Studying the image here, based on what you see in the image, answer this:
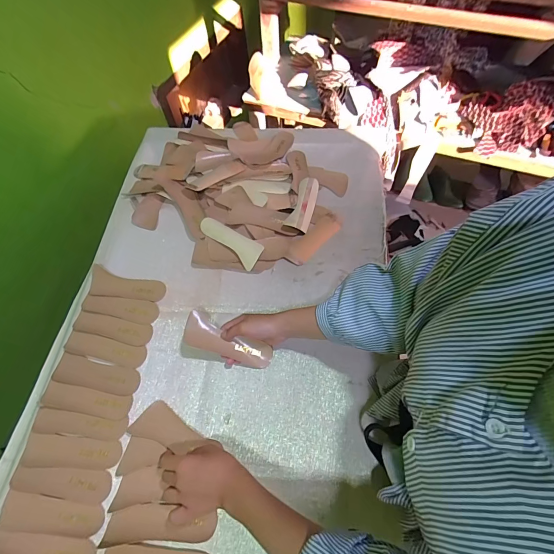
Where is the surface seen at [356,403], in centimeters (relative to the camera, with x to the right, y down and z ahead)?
(12.6, 20.2, 52.7)

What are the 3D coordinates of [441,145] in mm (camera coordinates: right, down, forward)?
(486, -389, 975)

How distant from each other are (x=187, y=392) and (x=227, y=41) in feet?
4.983

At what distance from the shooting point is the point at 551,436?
190mm

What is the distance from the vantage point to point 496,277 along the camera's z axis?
0.837ft

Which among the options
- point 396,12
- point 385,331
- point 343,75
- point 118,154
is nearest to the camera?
point 385,331

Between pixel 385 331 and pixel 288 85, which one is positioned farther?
pixel 288 85

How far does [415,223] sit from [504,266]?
137.3 cm

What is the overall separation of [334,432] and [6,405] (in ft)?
3.478

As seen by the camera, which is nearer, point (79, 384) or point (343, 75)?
point (79, 384)

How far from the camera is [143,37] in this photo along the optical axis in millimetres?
1034

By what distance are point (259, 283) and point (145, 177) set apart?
1.282 ft

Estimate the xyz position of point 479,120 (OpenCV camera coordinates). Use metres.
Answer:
(0.568, -0.439, 0.928)

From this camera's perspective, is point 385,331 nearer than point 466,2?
Yes

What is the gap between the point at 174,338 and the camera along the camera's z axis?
59.5 cm

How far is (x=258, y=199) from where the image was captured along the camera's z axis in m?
0.706

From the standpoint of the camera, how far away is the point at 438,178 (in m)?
1.222

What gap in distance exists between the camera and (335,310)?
1.537ft

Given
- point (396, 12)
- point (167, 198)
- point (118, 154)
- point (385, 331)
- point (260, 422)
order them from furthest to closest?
point (118, 154) > point (396, 12) > point (167, 198) > point (260, 422) > point (385, 331)

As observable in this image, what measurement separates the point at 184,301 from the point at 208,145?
388mm

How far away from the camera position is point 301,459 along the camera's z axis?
494mm

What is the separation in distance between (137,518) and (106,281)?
40.1 centimetres

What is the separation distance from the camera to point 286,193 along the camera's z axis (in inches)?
28.55
